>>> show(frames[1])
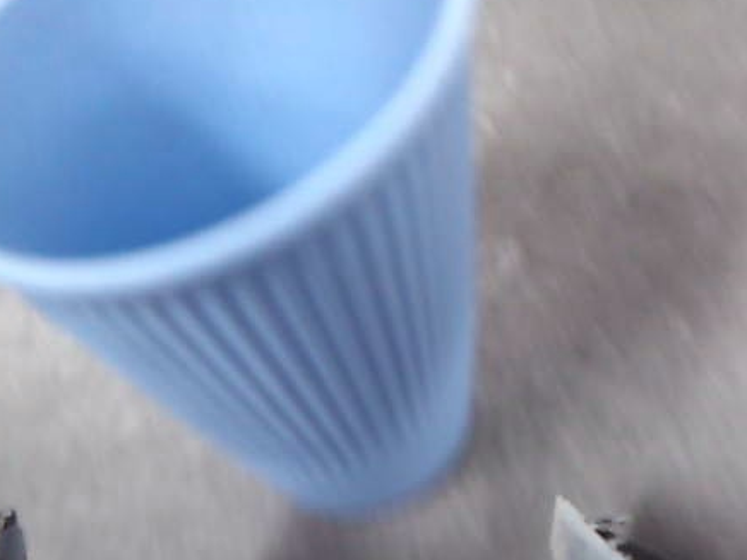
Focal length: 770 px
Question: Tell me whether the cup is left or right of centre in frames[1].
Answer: left

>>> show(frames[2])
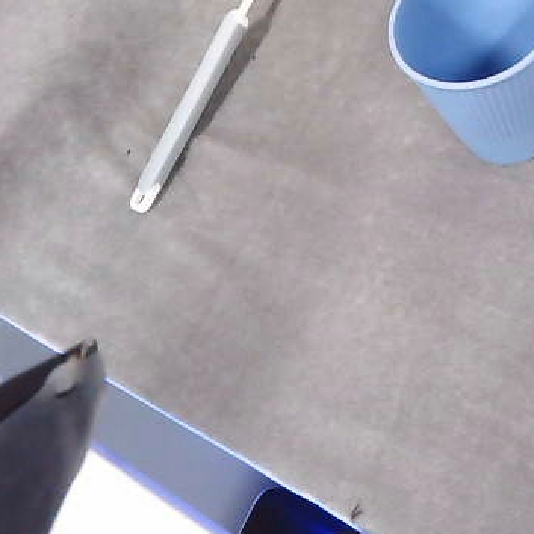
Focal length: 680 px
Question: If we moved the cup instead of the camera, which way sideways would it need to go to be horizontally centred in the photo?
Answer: left

